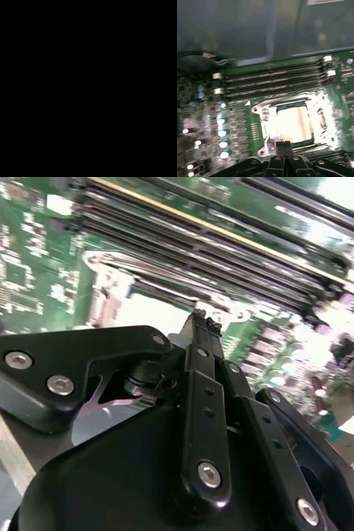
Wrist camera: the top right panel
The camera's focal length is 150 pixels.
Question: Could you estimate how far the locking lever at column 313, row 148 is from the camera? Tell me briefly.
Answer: The locking lever at column 313, row 148 sits about 182 mm away.

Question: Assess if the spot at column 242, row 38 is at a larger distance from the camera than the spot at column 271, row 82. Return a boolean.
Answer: False

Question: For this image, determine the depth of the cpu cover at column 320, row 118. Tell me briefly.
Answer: Close to 187 mm.

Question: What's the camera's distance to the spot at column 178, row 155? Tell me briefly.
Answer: 177 mm from the camera.

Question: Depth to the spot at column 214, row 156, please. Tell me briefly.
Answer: 187 mm, roughly.

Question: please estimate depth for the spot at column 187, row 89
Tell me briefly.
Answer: Somewhere near 206 mm.

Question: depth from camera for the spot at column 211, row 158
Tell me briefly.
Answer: About 187 mm from the camera.

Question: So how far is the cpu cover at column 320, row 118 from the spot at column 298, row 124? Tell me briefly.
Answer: My estimate is 31 mm.

